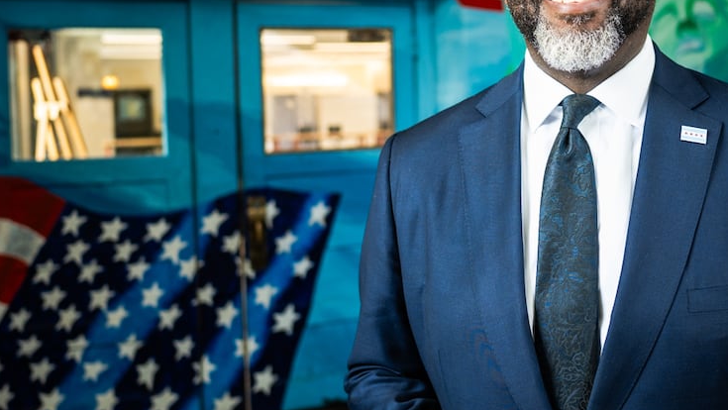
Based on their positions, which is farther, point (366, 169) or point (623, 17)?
point (366, 169)

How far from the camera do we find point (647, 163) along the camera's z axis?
3.77 ft

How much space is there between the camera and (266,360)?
185 inches

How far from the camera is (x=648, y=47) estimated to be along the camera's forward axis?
1.25 m

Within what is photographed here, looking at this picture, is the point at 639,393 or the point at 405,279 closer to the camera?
the point at 639,393

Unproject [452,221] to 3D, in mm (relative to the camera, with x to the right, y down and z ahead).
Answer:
(121, 23, 1245)

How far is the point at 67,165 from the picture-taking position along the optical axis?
14.6 feet

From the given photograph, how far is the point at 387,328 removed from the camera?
52.4 inches

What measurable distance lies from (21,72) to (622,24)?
3799mm

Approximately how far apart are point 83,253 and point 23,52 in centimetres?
98

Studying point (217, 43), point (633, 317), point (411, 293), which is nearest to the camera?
point (633, 317)

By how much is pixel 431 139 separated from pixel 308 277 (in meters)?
3.50

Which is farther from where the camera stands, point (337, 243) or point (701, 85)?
point (337, 243)

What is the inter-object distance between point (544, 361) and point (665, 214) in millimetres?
241

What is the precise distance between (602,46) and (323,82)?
3743mm

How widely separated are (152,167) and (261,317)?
92 cm

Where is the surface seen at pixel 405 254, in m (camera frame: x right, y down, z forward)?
(0.06, 0.07, 1.30)

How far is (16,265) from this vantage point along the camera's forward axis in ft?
14.3

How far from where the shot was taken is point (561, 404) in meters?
1.14

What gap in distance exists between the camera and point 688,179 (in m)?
1.13

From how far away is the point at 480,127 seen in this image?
1.29 m

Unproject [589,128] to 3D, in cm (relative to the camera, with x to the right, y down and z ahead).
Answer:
(31, -10, 123)

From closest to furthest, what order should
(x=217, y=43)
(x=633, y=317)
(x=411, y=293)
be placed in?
(x=633, y=317) < (x=411, y=293) < (x=217, y=43)
